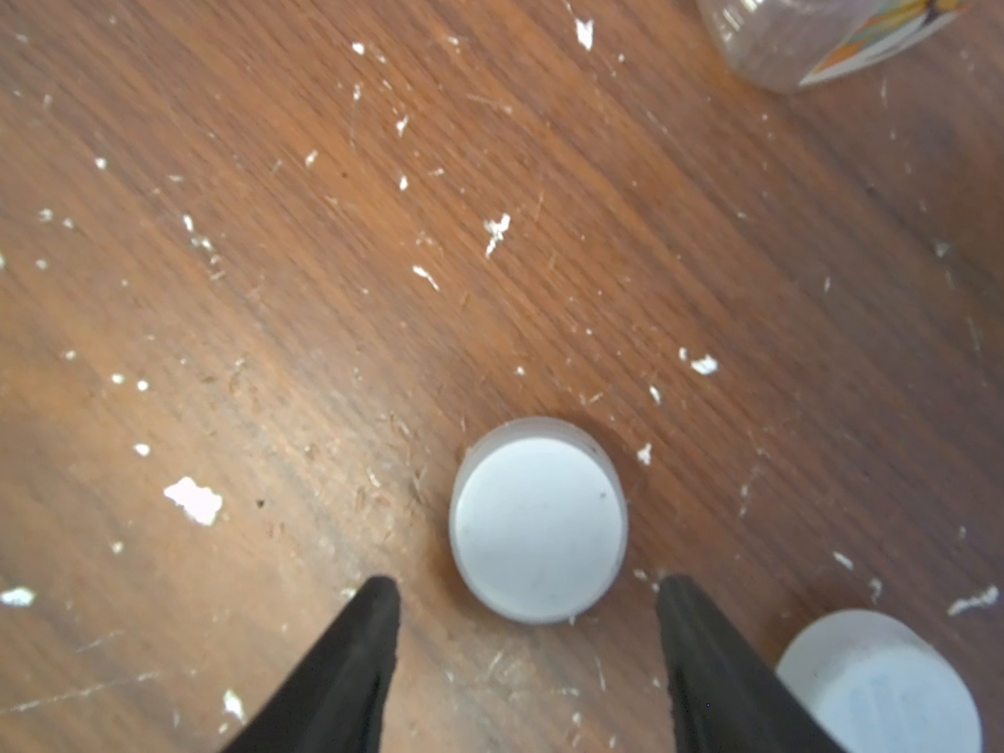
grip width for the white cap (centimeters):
4.0
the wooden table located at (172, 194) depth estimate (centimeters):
11.9
